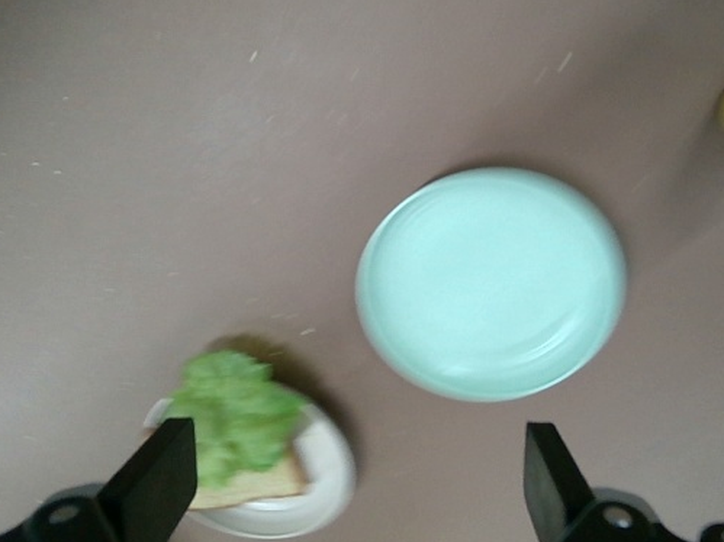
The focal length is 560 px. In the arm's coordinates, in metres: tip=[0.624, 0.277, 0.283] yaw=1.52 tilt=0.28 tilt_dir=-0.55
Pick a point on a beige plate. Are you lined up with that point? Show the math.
Beige plate: pixel (330, 487)
Going straight down, the gripper lands at: (433, 184)
Gap right in the image ≈ -0.098 m
Gap up in the image ≈ -0.315 m
Image right, in the arm's axes = (cos(yaw), sin(yaw)) = (cos(1.52), sin(1.52)) = (0.051, 0.999)
Image up, in the arm's axes = (-sin(yaw), cos(yaw)) = (-0.999, 0.051)
Move = gap right × image right + gap up × image up = -0.098 × (0.051, 0.999) + (-0.315) × (-0.999, 0.051) = (0.310, -0.114) m
Target = tip + move = (0.624, 0.277) + (0.310, -0.114) = (0.934, 0.163) m
Distance to move = √(0.310² + (-0.114)²) = 0.330 m
Lined up (within 0.02 m)? 0.330 ≥ 0.02, so no
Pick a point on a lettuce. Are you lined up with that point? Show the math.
Lettuce: pixel (232, 412)
Going straight down, the gripper lands at: (433, 184)
Gap right in the image ≈ -0.173 m
Gap up in the image ≈ -0.212 m
Image right, in the arm's axes = (cos(yaw), sin(yaw)) = (cos(1.52), sin(1.52)) = (0.051, 0.999)
Image up, in the arm's axes = (-sin(yaw), cos(yaw)) = (-0.999, 0.051)
Move = gap right × image right + gap up × image up = -0.173 × (0.051, 0.999) + (-0.212) × (-0.999, 0.051) = (0.203, -0.184) m
Target = tip + move = (0.624, 0.277) + (0.203, -0.184) = (0.827, 0.093) m
Distance to move = √(0.203² + (-0.184)²) = 0.274 m
Lined up (within 0.02 m)? 0.274 ≥ 0.02, so no
